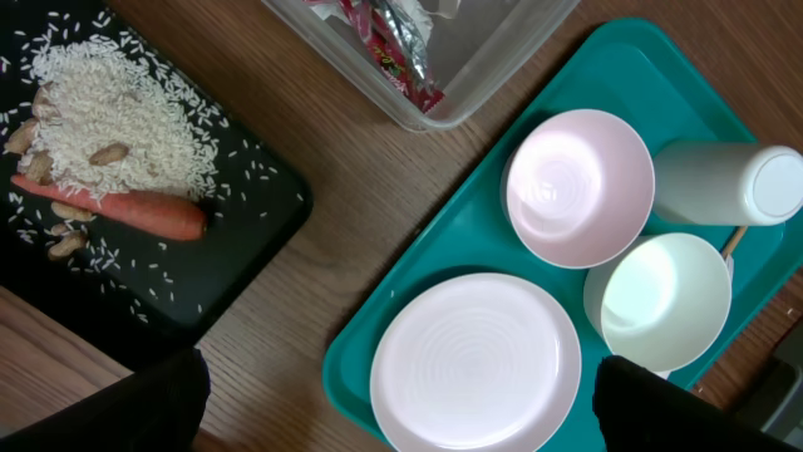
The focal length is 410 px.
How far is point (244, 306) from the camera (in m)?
0.333
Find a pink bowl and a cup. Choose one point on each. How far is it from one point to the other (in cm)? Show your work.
Pink bowl: at (579, 188), depth ≈ 34.7 cm
Cup: at (725, 182), depth ≈ 29.4 cm
Difference across the image ≈ 8.5 cm
Depth difference = 34.7 - 29.4 = 5.3 cm
Distance = √(difference across the image² + depth difference²) = √(8.5² + 5.3²) = 10.0 cm
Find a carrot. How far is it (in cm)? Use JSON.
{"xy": [157, 212], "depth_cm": 28.6}
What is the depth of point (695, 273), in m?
0.354
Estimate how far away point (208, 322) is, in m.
0.328
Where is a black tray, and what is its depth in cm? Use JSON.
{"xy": [213, 265], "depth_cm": 32.1}
